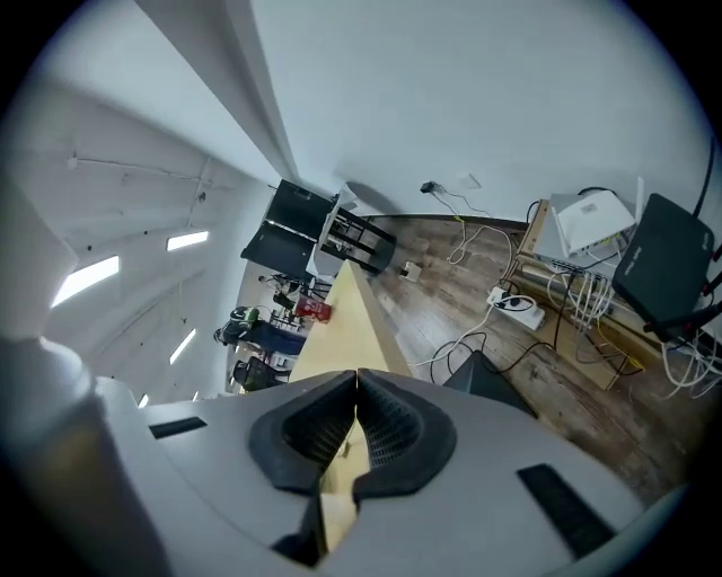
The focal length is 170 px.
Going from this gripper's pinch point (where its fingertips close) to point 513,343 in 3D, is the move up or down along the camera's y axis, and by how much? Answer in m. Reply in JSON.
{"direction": "down", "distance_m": 0.195}

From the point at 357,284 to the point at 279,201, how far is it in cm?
129.8

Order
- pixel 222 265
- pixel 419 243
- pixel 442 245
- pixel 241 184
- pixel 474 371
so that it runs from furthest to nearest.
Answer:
pixel 222 265 > pixel 241 184 > pixel 419 243 > pixel 442 245 > pixel 474 371

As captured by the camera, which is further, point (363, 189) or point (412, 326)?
point (363, 189)

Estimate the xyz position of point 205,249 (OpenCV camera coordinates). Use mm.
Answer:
(-4108, -947, 3610)

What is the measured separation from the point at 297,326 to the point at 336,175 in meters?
4.36

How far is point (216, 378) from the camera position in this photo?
435.0cm

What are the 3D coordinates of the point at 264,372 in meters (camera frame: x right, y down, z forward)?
(-1.156, 1.069, 1.792)

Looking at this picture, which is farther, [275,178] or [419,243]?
[275,178]

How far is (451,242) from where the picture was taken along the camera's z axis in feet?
3.54

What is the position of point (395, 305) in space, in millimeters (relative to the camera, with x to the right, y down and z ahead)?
(304, 178, 1415)

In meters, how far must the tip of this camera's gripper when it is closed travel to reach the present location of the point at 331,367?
0.22

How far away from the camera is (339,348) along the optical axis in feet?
0.97

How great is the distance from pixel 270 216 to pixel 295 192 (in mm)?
288

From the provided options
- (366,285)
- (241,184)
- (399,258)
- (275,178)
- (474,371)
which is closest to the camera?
(366,285)

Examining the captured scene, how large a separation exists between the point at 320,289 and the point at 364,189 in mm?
2429

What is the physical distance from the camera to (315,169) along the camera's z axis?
5.062ft

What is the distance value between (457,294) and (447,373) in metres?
0.45

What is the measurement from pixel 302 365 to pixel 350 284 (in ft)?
1.14

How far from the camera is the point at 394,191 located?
119.3cm

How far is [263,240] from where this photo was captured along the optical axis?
1.17 m

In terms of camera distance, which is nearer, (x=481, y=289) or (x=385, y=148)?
(x=385, y=148)

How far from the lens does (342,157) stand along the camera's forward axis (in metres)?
1.01

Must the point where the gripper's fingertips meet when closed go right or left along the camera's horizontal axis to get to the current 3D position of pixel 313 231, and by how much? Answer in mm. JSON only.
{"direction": "left", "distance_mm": 385}

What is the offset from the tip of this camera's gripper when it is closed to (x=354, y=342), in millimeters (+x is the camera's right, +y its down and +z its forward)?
(0, 33, 142)

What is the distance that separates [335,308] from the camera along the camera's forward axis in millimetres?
395

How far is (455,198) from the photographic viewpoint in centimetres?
81.7
